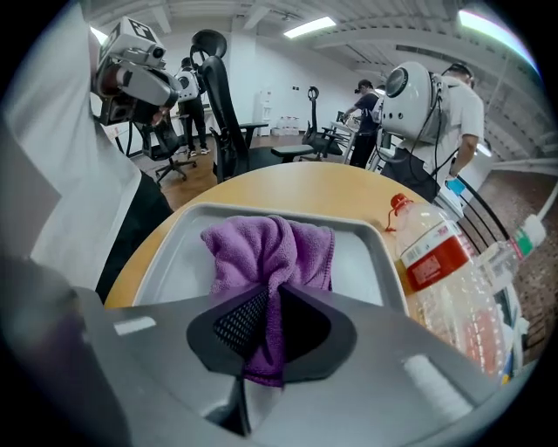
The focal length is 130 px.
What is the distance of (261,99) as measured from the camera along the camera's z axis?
2.526 metres

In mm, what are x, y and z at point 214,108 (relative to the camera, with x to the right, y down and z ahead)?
(-393, -699, 637)

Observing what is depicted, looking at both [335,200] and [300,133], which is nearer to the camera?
[335,200]

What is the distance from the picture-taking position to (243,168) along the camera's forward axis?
61.3cm

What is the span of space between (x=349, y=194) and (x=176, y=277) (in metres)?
0.328

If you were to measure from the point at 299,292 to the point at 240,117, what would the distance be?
3781 millimetres

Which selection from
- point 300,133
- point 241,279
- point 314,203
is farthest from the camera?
point 300,133

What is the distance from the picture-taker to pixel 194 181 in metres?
1.468

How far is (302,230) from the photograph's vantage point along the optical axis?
12.2cm

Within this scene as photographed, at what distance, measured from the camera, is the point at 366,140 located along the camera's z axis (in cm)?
140.6

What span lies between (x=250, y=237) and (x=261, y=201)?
0.113m

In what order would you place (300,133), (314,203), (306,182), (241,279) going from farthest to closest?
(300,133) → (306,182) → (314,203) → (241,279)

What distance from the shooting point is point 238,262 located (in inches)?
4.30

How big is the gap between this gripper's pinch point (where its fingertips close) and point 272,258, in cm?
2.0

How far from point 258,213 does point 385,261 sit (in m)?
0.166

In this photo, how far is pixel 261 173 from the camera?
11.23 inches

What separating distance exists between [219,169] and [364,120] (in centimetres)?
187.1

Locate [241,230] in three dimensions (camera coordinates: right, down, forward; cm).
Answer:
(-3.3, 1.0, 11.8)

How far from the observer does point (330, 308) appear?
0.207 feet

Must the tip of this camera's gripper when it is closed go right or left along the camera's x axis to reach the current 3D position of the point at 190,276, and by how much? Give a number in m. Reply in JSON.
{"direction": "left", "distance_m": 0.079}

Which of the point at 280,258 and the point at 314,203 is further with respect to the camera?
the point at 314,203

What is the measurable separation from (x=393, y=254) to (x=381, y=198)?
17.1 centimetres

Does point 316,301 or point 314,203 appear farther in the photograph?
point 314,203

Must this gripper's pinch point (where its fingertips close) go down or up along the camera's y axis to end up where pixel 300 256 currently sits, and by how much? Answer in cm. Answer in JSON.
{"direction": "up", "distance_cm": 2.0}

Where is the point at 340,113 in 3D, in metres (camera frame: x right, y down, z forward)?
(1.572, -2.648, 2.591)

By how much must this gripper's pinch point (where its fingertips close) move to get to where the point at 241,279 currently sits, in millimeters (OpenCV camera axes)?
(-24, -1, 1)

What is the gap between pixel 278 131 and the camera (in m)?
3.181
